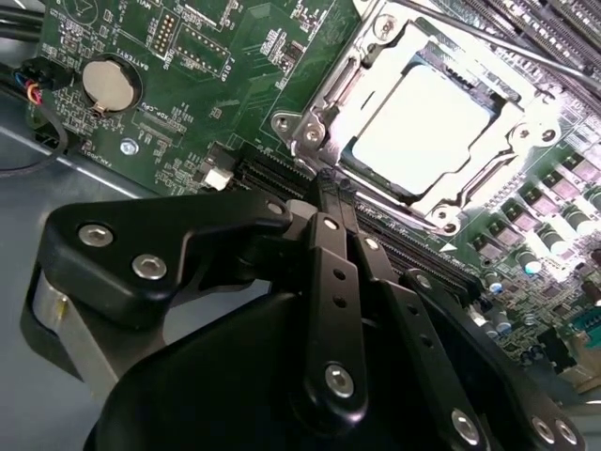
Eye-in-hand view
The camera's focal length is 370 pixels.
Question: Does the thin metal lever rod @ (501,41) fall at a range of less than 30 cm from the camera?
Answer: yes

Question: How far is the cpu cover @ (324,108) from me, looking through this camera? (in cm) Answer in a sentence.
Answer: I'd estimate 14.5 cm.

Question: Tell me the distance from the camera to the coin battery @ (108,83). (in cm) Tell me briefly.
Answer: Around 14.4 cm.

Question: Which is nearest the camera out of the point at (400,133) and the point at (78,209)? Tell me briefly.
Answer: The point at (78,209), I think.

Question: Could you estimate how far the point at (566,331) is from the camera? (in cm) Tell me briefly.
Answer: 21.3 cm or so.

